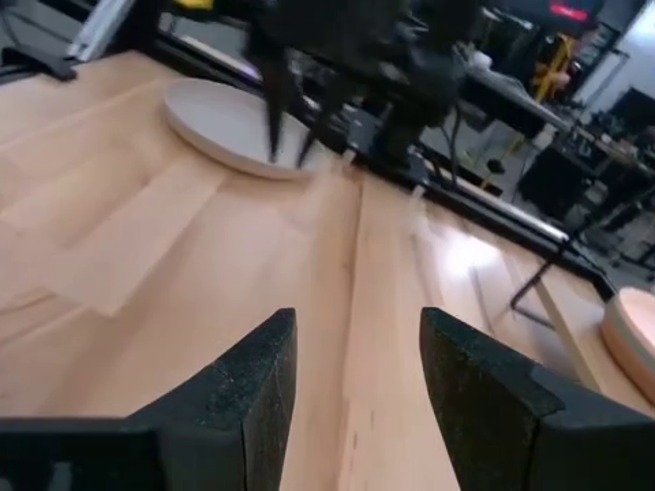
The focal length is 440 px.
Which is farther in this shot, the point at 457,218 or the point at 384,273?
the point at 457,218

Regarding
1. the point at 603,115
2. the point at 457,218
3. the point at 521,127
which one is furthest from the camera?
the point at 603,115

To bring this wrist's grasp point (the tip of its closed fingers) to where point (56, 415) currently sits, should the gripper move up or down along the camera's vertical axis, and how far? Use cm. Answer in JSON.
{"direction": "down", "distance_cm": 5.3}

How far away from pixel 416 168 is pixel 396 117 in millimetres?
76

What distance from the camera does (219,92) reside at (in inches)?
20.95

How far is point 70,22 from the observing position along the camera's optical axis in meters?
0.52

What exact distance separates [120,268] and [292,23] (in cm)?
17.8

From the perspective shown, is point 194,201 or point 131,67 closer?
point 194,201

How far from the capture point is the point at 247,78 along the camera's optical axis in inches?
23.48

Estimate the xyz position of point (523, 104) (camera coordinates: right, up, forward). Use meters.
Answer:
(0.444, 0.320, 1.004)

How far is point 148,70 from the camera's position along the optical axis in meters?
0.52

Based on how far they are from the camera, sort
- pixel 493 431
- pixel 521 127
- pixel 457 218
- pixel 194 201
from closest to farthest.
1. pixel 493 431
2. pixel 194 201
3. pixel 457 218
4. pixel 521 127

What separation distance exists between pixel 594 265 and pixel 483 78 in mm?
544

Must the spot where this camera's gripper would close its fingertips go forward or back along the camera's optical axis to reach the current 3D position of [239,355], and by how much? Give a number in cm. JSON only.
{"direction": "back", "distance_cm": 3.0}

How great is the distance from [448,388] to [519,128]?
1.07m

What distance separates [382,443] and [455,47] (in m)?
0.43

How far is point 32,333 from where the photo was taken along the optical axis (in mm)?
206

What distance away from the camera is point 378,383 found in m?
0.29

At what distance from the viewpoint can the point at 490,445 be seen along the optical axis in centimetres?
7.1

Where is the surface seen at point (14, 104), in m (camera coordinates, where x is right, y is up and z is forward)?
(-0.246, 0.111, 0.342)

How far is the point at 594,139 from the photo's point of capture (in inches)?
164.04

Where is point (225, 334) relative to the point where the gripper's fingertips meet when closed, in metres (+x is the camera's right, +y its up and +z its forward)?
(-0.070, -0.034, 0.153)

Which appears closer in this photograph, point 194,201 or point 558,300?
point 194,201

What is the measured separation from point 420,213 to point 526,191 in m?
3.90

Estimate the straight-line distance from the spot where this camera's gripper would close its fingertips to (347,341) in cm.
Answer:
20.5

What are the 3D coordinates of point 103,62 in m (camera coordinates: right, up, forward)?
(-0.245, 0.200, 0.477)

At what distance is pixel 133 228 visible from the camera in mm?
296
